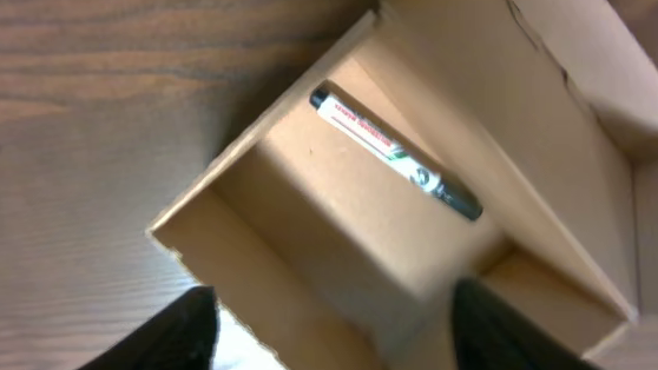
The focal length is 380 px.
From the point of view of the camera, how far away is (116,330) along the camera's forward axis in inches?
11.14

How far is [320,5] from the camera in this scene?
0.244 metres

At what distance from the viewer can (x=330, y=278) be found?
0.282 meters

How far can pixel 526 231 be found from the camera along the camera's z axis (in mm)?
236

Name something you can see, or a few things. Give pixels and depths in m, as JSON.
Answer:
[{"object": "marker", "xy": [395, 154], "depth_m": 0.266}, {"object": "box", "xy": [303, 200], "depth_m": 0.270}]

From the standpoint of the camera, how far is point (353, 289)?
285 mm

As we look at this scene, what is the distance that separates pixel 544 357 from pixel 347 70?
220 millimetres

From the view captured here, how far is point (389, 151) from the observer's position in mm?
265

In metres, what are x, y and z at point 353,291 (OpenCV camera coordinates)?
(0.018, 0.079, 0.285)

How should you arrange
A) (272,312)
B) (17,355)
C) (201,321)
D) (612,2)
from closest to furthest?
(201,321)
(272,312)
(612,2)
(17,355)

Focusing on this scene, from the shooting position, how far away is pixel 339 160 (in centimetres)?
26.5

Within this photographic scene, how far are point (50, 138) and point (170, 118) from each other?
0.274ft

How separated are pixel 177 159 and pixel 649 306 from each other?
0.282 m

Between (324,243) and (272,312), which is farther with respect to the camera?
(324,243)

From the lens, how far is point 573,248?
193 millimetres

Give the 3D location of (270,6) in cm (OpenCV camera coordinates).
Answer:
(-3.8, -11.6, 24.3)

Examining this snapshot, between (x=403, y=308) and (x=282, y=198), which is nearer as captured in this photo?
(x=282, y=198)

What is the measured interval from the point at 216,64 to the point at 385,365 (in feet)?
0.820
